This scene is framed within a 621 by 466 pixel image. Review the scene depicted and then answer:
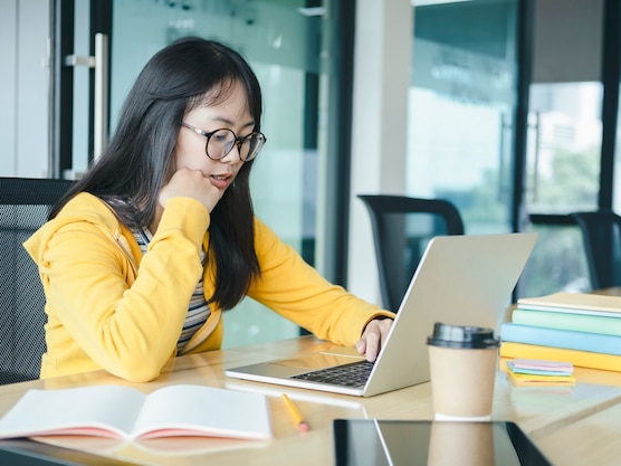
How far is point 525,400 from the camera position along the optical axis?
115 cm

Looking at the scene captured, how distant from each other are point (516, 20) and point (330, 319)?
12.4 ft

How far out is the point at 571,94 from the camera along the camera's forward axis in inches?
218

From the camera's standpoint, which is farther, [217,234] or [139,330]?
[217,234]

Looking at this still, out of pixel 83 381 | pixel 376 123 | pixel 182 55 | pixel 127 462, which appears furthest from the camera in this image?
pixel 376 123

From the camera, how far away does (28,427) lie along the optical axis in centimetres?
89

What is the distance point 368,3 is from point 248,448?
330 centimetres

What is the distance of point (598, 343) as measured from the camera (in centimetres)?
140

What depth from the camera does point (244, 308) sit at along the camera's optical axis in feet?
11.8

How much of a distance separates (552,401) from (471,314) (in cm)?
15

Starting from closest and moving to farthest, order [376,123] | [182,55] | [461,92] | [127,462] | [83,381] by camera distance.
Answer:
[127,462], [83,381], [182,55], [376,123], [461,92]

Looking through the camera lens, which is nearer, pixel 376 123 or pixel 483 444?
pixel 483 444

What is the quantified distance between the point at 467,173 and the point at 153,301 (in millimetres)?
3721

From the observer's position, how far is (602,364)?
1399 mm

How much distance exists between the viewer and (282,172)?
377cm

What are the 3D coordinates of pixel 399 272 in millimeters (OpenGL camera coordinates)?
(209, -92, -2205)

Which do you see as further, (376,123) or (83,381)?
(376,123)

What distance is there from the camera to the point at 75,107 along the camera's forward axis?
2.93 metres

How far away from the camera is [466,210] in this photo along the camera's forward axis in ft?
15.9

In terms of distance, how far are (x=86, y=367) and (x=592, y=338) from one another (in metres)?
0.76

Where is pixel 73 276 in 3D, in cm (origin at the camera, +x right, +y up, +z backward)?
(-33, -6, -131)

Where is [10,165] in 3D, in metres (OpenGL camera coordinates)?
(-0.93, 0.21, -2.91)

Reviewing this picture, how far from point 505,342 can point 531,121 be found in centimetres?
408
